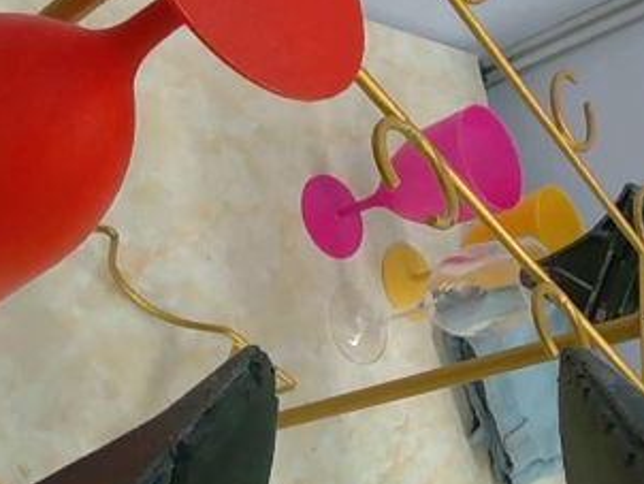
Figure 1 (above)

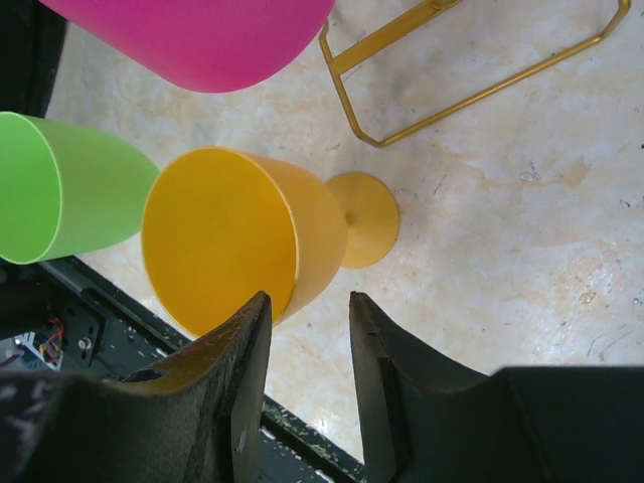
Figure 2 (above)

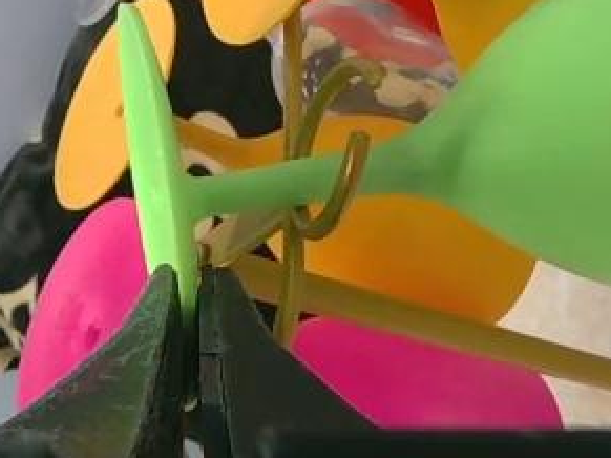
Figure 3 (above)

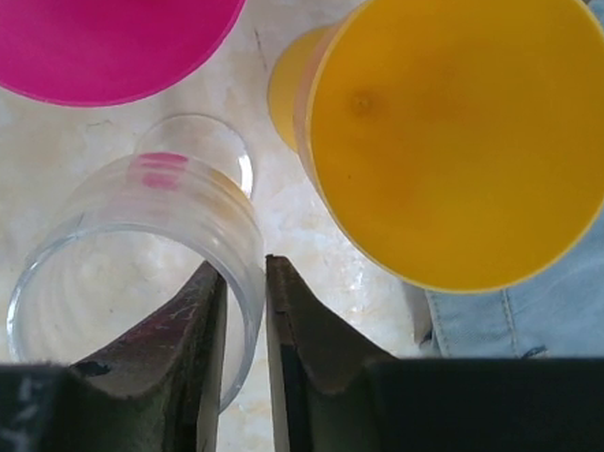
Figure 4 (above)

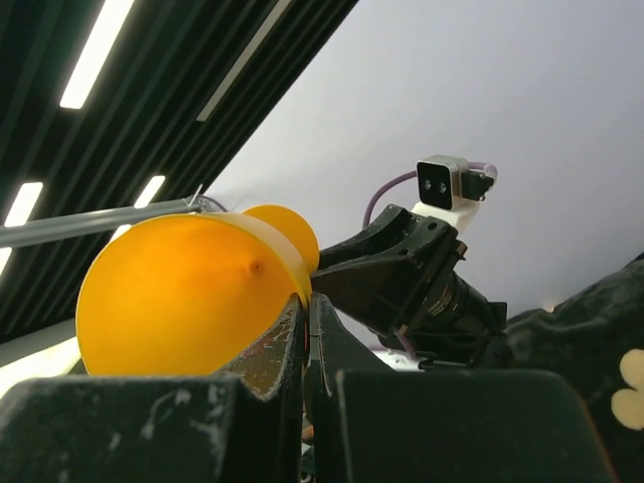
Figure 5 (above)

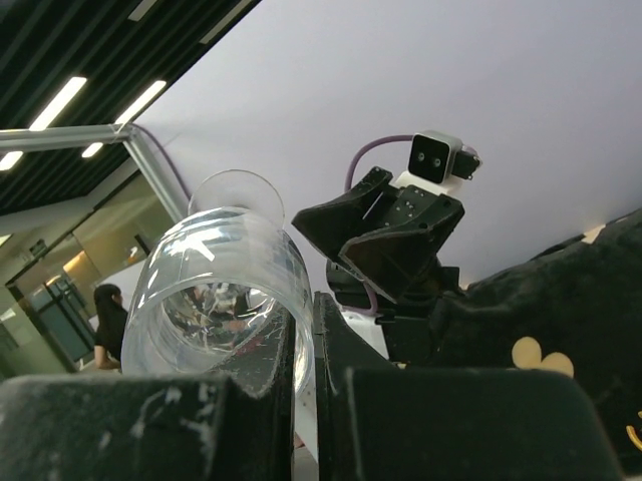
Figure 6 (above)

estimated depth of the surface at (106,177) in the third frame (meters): 0.241
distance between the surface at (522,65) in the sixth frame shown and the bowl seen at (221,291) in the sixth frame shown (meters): 0.675
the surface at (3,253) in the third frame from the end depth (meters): 0.290
